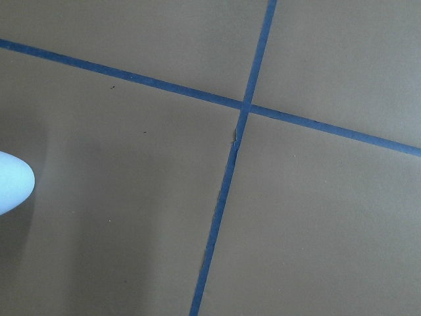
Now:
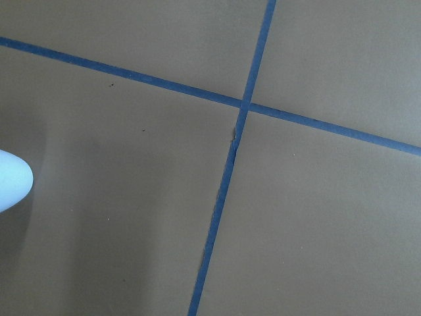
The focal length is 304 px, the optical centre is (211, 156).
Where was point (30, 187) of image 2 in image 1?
[32, 188]
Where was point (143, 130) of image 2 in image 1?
[144, 132]
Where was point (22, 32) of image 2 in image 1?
[24, 35]
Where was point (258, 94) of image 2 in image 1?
[258, 96]
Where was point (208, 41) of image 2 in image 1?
[209, 43]
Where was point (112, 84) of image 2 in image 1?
[113, 86]
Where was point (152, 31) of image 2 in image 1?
[153, 34]
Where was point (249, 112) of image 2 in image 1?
[250, 113]
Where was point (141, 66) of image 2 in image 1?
[141, 68]
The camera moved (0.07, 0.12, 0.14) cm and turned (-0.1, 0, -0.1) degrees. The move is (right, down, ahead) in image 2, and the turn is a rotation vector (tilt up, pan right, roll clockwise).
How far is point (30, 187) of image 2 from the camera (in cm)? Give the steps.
Same point in image 1: (32, 188)
Lens distortion: small
Without the rotation = (32, 188) rotated by (0.1, 0, 0.1) degrees = (32, 187)
Disparity in x = 32 - 30 = 2 px, too small to triangulate
Depth by eye ≈ 34.7 cm
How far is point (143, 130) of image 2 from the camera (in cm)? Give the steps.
Same point in image 1: (144, 132)
Lens distortion: small
Without the rotation = (144, 132) rotated by (0.1, 0, 0.1) degrees = (144, 131)
Disparity in x = 144 - 143 = 1 px, too small to triangulate
Depth by eye ≈ 36.1 cm
